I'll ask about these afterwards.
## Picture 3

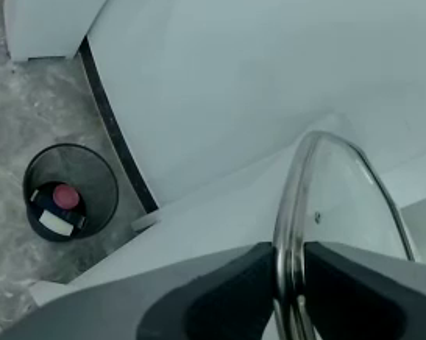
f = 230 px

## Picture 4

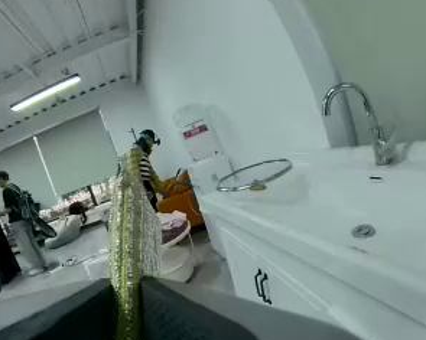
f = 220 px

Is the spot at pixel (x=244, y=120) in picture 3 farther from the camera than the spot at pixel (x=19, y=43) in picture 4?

no

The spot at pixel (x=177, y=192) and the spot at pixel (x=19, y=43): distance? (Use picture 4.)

262.6 cm

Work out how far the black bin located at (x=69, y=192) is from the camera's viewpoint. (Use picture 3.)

79.6 cm

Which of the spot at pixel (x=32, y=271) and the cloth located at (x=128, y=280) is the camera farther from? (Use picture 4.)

the spot at pixel (x=32, y=271)

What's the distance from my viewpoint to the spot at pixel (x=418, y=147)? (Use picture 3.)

34.5 cm

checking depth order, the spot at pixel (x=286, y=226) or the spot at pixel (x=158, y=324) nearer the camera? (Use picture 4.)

the spot at pixel (x=158, y=324)

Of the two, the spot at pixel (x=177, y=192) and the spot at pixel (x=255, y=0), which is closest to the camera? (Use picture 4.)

the spot at pixel (x=255, y=0)

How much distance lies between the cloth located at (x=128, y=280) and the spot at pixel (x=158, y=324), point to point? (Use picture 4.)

2.4 cm

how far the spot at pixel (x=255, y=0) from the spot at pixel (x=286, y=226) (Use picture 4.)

94.7 cm

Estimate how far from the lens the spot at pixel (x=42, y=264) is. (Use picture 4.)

249.5 cm

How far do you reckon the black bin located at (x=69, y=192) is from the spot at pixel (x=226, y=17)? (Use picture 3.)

73.6 cm

